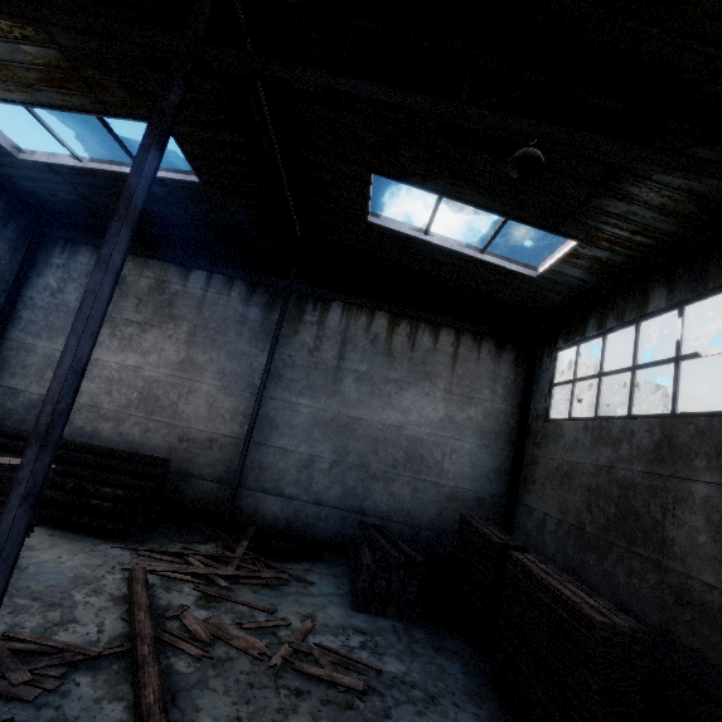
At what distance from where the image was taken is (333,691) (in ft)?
18.5

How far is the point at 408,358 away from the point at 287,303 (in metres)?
4.15

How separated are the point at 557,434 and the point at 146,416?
11403 millimetres

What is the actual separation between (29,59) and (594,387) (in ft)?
111

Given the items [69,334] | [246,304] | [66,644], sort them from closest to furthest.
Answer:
[69,334] → [66,644] → [246,304]

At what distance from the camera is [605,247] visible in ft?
25.7

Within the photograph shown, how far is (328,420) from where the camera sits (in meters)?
12.1

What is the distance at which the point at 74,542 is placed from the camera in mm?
8630

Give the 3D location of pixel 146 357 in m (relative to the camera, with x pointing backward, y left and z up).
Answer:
(-12.26, 6.40, 0.13)

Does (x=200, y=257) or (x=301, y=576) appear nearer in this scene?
(x=301, y=576)

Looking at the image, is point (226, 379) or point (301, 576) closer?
point (301, 576)

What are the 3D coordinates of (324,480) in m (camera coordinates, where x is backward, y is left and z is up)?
(-11.81, 1.05, -3.46)

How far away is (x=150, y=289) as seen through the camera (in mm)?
12601

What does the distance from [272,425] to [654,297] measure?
32.4 feet

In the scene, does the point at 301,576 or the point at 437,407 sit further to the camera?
the point at 437,407

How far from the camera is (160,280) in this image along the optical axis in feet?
41.5

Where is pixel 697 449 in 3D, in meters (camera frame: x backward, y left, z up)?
(-5.98, -5.09, -1.33)

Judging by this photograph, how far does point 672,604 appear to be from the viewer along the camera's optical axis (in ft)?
19.3

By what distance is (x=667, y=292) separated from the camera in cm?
730

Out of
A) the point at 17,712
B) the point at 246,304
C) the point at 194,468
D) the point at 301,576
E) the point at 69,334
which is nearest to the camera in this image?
the point at 69,334

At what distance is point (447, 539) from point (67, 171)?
1408 cm

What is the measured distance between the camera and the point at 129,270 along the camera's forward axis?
1269 cm

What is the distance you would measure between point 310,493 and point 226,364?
4.56 meters
